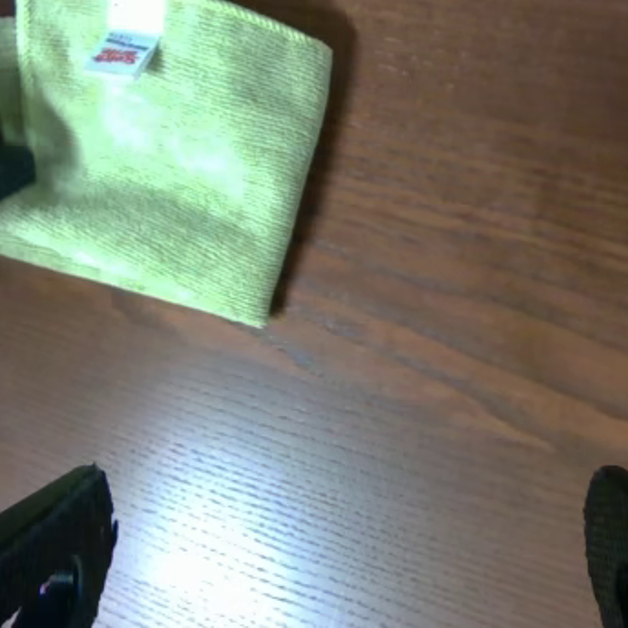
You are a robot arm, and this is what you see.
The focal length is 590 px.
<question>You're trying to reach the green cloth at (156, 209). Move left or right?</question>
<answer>Left</answer>
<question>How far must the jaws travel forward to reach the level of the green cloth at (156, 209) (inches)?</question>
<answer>Roughly 6.9 in</answer>
